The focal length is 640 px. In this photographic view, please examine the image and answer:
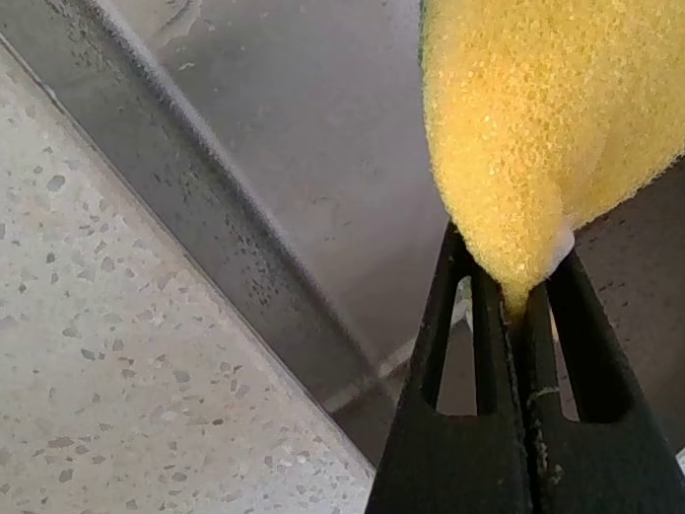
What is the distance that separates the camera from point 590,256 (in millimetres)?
426

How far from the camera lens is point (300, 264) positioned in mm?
417

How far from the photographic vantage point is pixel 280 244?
410 mm

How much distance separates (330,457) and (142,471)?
0.057 m

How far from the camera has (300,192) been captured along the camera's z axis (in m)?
0.412

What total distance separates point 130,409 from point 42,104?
3.41 inches

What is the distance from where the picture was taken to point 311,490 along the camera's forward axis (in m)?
0.216

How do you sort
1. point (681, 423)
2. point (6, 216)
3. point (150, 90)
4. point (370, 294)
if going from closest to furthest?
point (6, 216), point (681, 423), point (150, 90), point (370, 294)

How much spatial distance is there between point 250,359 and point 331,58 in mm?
255

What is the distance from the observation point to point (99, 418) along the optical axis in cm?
19.3

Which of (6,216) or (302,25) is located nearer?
(6,216)

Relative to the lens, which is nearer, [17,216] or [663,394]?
[17,216]

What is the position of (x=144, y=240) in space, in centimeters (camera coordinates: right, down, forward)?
(-5.3, -0.5, 18.4)

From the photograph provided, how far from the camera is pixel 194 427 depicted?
201 mm

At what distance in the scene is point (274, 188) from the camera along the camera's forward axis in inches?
15.98

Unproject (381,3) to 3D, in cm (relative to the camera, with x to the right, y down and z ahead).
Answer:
(2.6, -16.1, 40.2)

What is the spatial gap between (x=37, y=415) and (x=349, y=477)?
0.095 m
